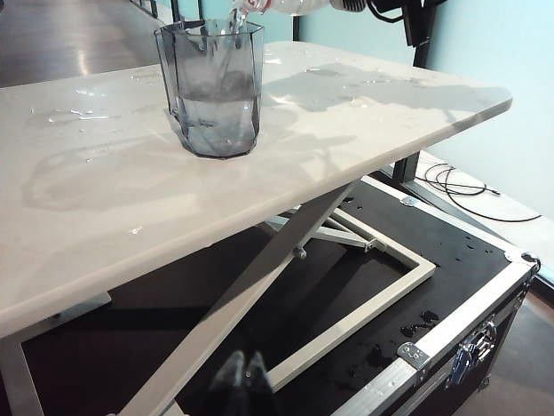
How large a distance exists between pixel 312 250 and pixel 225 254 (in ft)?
0.532

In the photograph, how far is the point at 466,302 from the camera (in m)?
0.641

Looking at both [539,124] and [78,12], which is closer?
[539,124]

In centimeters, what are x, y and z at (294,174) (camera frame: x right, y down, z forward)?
(1.4, -2.8, 33.5)

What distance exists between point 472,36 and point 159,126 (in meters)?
1.292

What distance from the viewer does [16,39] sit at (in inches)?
180.16

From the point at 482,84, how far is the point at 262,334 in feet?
1.555

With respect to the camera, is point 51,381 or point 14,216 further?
point 51,381

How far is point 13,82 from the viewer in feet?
10.890

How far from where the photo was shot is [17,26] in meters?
5.172

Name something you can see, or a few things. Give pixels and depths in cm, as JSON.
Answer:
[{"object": "black case", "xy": [455, 340], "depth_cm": 58.8}]

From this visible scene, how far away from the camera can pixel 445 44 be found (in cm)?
143.6

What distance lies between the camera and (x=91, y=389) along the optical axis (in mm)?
512

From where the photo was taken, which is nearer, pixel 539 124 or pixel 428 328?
pixel 428 328

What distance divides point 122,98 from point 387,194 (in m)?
0.625

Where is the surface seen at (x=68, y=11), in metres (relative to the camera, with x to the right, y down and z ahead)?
(-2.986, -2.825, 5.868)

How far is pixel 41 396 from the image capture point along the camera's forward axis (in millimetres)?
507

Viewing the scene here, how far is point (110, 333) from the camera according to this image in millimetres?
586
